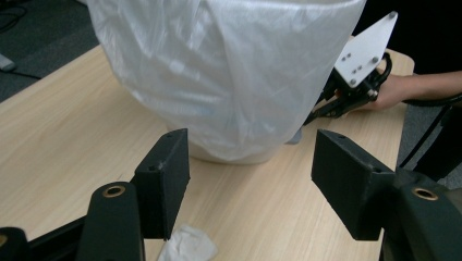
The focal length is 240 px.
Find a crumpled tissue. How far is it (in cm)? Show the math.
Position in the image: (187, 245)
Edge pixels: (165, 243), (215, 243)
Apparent size = 215 - 165 = 50 px
Real size ≈ 6.1 cm
Distance from the camera = focal length * real size / apparent size = 240 * 6.1 / 50 = 29.3 cm
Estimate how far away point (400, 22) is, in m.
1.146
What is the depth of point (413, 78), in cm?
37.2
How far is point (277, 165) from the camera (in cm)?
36.0
